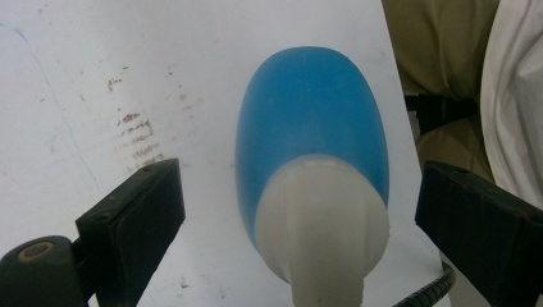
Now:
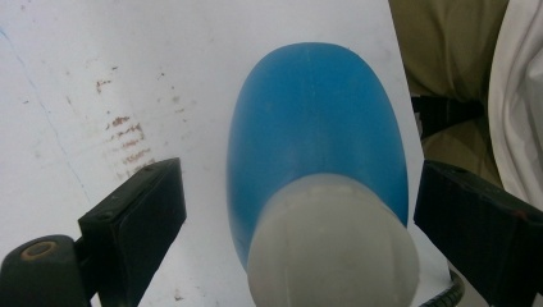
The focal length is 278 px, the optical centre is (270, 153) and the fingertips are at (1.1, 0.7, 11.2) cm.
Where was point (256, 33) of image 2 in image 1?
[259, 36]
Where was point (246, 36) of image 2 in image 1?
[249, 38]
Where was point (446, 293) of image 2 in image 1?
[436, 282]
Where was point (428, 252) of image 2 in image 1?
[421, 243]
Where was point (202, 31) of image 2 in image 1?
[208, 33]
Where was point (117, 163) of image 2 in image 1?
[127, 157]
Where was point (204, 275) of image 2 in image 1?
[209, 264]
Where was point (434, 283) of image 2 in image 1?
[426, 271]
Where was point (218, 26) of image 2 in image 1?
[223, 28]
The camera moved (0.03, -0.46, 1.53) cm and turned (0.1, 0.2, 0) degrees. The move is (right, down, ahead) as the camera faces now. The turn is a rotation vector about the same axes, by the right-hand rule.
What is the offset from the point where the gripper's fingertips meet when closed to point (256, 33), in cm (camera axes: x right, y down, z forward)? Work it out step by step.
In image 1: (259, 36)
Lens distortion: small
With the camera's turn undone = (259, 36) rotated by (-0.1, -0.2, 0) degrees = (258, 37)
Shift in y = 37 − 33 = 4 px, too small to triangulate
Depth ≈ 23.0 cm
Right of the camera = (x − centre x) × depth / focal length = (256 − 270) × 23.0 / 278 = -1.2 cm
Down from the camera = (y − centre y) × depth / focal length = (33 − 153) × 23.0 / 278 = -9.9 cm
Offset = (right, down, depth) − fingertips = (-1.2, -9.9, 23.0) − (1.1, 0.7, 11.2) = (-2.3, -10.6, 11.8) cm
Between the fingers? no
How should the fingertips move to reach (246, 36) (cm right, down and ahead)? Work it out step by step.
In image 1: (249, 38)
Lens distortion: small
With the camera's turn undone = (249, 38) rotated by (-0.1, -0.2, 0) degrees = (248, 39)
Shift in y = 39 − 36 = 3 px, too small to triangulate
Depth ≈ 23.1 cm
Right of the camera = (x − centre x) × depth / focal length = (246 − 270) × 23.1 / 278 = -2.0 cm
Down from the camera = (y − centre y) × depth / focal length = (36 − 153) × 23.1 / 278 = -9.7 cm
Offset = (right, down, depth) − fingertips = (-2.0, -9.7, 23.1) − (1.1, 0.7, 11.2) = (-3.1, -10.4, 11.9) cm
Between the fingers? no
